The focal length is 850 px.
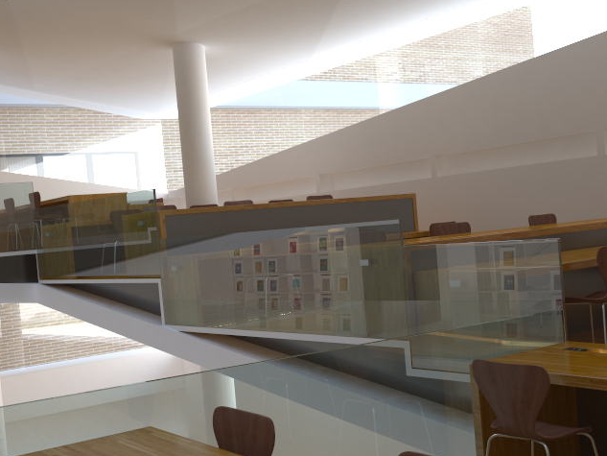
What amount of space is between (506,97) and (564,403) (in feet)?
18.0

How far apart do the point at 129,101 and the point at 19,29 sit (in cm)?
420

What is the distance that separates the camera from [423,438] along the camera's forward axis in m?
4.05

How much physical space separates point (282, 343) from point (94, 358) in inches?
349

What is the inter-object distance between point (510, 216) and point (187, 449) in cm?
713

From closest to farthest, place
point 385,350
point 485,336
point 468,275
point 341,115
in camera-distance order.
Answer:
1. point 385,350
2. point 485,336
3. point 468,275
4. point 341,115

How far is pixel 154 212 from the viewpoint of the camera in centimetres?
752

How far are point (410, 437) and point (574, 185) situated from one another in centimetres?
545

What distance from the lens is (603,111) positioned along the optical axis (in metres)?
8.49

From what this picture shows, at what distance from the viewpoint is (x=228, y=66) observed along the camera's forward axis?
40.4ft

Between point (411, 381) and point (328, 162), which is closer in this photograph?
point (411, 381)

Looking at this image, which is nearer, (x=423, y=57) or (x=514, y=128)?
(x=514, y=128)

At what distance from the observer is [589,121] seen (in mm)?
8610

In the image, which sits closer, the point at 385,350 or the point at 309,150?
the point at 385,350

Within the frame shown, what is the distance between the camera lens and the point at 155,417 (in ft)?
10.9

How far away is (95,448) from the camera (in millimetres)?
2962

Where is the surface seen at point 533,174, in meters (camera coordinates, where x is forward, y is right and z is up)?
(9.17, 2.40, 0.56)

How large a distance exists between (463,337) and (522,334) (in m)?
0.40

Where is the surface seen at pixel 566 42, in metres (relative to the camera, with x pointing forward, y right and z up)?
(8.90, 2.64, 1.87)

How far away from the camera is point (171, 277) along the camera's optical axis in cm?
739

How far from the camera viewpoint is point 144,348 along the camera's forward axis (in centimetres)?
1532

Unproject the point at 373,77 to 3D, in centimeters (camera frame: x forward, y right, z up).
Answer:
(1116, 90, 194)

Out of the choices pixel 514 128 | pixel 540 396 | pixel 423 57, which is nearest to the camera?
pixel 540 396
